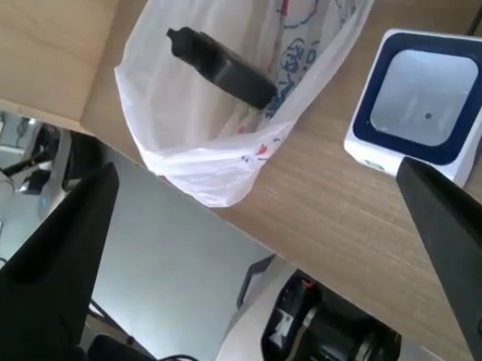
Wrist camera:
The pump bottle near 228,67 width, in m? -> 0.037 m.
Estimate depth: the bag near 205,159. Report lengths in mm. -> 348 mm.
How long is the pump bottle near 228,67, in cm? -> 14.1 cm.
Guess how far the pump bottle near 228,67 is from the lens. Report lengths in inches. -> 14.5 in.
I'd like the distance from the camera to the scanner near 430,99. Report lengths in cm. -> 27.5 cm.
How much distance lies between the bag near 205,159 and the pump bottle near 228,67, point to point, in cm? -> 10.2 cm.
